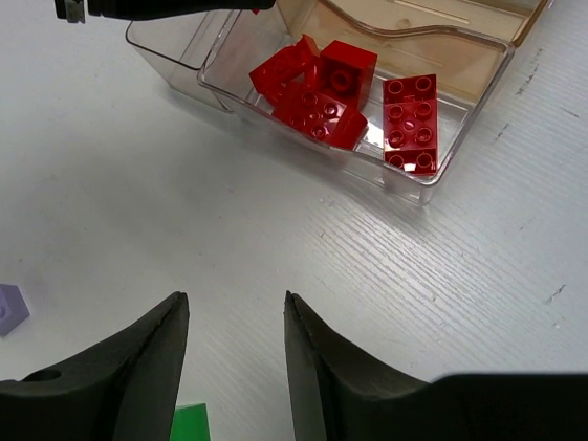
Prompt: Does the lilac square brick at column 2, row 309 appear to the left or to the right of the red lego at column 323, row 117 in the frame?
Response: Left

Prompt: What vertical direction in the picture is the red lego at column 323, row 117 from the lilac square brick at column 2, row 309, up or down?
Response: Up

